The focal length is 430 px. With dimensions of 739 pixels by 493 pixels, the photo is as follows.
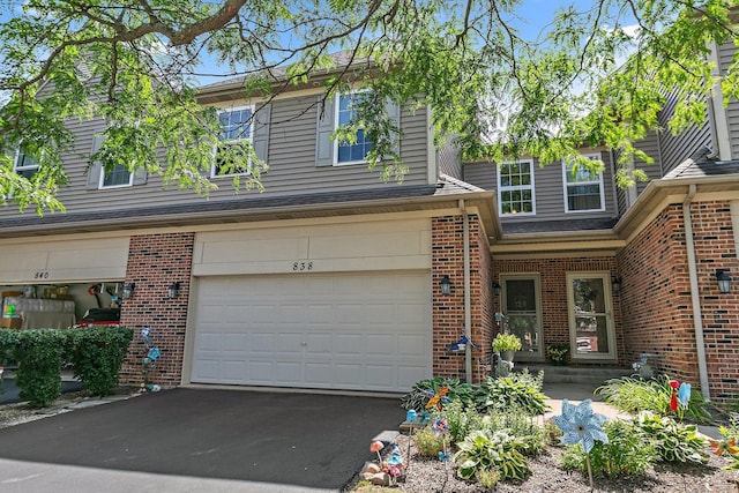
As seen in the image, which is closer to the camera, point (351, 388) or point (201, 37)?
point (201, 37)

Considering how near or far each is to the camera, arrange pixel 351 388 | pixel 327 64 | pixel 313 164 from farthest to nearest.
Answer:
1. pixel 313 164
2. pixel 351 388
3. pixel 327 64

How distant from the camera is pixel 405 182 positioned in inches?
322

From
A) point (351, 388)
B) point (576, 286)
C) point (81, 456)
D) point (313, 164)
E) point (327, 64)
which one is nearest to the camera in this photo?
point (81, 456)

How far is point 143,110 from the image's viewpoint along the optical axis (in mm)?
6688

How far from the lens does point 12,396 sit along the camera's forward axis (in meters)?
7.85

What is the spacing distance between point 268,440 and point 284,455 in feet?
1.96

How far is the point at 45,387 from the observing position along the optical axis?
674 centimetres

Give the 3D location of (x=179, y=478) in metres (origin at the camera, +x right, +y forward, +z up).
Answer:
(-1.71, 3.86, -2.10)

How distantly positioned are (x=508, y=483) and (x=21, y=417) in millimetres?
6911

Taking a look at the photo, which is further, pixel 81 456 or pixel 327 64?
pixel 327 64

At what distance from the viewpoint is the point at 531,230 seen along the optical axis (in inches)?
416

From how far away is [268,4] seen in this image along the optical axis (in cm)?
605

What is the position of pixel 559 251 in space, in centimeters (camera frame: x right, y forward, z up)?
(477, 1075, -12)

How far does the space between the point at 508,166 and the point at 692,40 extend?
7782mm

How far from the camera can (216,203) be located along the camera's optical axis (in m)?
9.13

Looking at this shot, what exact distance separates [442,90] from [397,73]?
63cm

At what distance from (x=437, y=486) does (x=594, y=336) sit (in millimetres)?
8440

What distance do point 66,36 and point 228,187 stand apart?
3.99 metres

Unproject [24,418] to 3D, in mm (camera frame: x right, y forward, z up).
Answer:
(-5041, 6258, -2516)

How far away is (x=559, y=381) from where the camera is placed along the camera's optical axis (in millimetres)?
9203

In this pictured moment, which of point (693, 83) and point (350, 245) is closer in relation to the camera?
point (693, 83)

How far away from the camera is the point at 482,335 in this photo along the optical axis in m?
7.11
